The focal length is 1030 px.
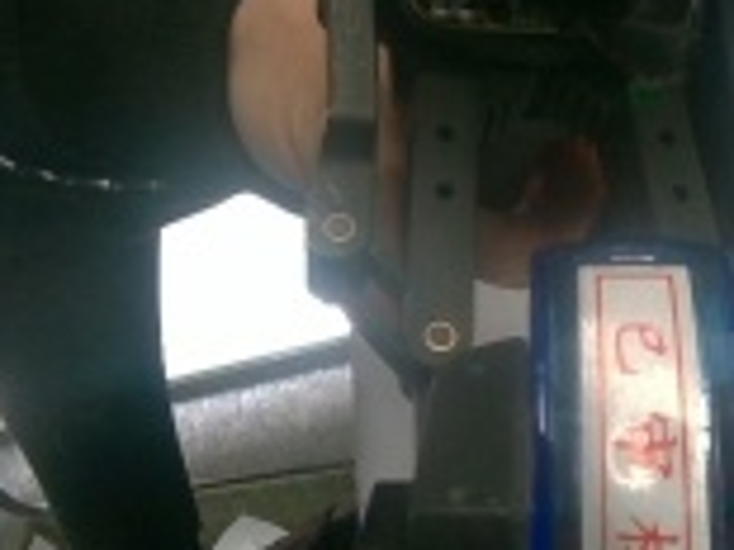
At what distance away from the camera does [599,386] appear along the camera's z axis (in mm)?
89

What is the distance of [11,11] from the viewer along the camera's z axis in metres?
0.283

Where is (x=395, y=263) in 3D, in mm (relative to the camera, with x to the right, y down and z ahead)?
(5, -2, 160)

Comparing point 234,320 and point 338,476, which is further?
point 234,320

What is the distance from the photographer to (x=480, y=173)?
0.610ft

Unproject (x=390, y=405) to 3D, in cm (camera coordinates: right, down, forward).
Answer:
(0.9, 4.4, 34.9)

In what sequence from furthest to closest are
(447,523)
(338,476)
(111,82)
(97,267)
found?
(338,476) → (97,267) → (111,82) → (447,523)

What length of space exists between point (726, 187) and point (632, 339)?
0.086 metres

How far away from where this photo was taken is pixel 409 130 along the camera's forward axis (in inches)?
6.66

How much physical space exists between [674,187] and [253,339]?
138.7 centimetres

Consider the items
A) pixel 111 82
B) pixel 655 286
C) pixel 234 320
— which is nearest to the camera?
pixel 655 286

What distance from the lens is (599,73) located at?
0.173 metres

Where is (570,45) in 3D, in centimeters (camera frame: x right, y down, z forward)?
(3.4, -3.7, 16.9)

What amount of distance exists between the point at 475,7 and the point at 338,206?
0.040 meters

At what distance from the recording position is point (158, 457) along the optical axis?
0.500 m

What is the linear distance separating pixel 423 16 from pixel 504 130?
0.98 inches

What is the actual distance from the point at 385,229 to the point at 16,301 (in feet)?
0.959

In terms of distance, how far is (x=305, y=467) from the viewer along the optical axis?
51.58 inches

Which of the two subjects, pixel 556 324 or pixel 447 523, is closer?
pixel 447 523

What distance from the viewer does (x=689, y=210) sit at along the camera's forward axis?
0.531 feet

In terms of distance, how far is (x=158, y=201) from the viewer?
12.26 inches

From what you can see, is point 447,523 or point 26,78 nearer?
point 447,523
